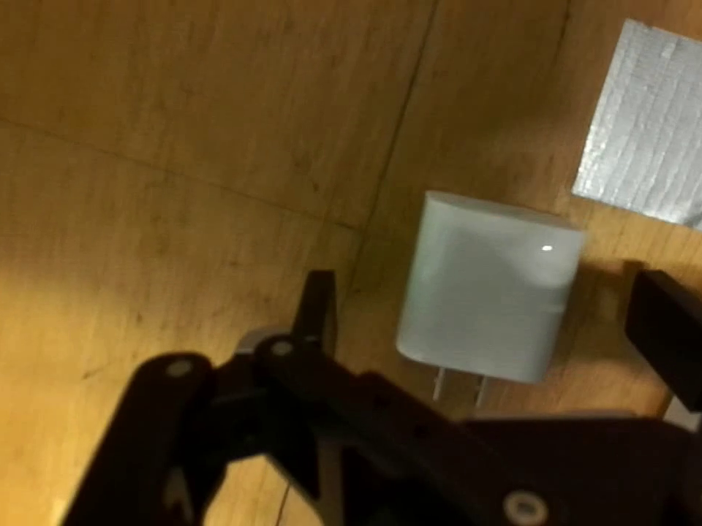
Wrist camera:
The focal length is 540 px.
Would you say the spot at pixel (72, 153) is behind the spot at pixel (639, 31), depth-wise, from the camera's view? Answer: Yes
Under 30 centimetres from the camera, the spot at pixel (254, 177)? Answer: Yes
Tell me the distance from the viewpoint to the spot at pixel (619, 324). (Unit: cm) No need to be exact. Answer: The depth is 16 centimetres.
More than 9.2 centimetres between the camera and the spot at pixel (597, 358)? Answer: Yes
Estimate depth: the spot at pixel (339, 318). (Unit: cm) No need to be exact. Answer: Approximately 17 centimetres.
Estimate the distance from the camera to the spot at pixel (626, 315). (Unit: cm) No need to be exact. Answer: Roughly 16 centimetres from the viewpoint.
